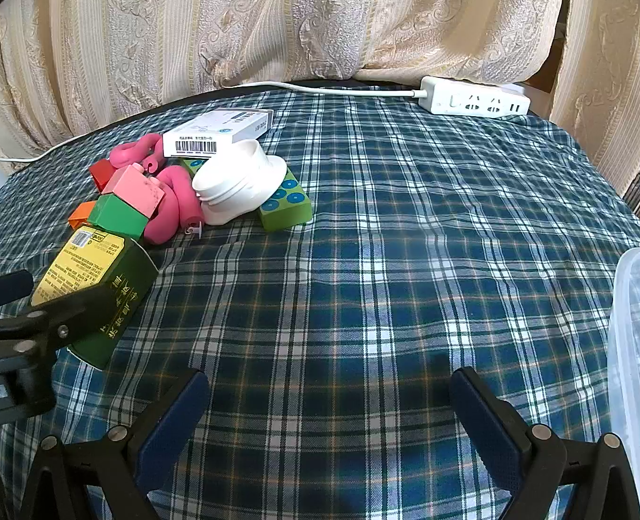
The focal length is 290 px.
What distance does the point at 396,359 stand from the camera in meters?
0.114

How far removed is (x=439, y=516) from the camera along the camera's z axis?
0.068m

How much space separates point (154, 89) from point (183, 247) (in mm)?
410

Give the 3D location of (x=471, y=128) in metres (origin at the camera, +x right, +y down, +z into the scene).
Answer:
(0.172, -0.157, 0.280)

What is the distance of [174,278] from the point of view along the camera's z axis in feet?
0.481

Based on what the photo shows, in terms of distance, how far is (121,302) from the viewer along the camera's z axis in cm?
12.1

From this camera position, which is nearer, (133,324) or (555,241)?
(133,324)

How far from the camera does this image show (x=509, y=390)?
9.9cm

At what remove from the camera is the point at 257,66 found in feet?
1.183

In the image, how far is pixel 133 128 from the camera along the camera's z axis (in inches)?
13.54

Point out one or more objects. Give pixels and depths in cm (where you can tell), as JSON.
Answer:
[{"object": "curtain", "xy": [281, 20]}, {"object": "table", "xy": [423, 218], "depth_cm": 17.1}, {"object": "white power strip", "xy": [475, 103], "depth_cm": 29.8}]

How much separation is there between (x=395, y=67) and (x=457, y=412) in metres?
0.406

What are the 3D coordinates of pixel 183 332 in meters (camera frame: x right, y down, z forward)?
(-0.066, 0.034, 0.126)

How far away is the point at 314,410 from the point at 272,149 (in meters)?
0.210

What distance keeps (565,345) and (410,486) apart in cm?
11.0

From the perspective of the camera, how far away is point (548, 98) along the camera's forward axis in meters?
0.332

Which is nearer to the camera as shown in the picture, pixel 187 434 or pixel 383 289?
pixel 187 434

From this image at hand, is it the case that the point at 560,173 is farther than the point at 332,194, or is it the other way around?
the point at 560,173
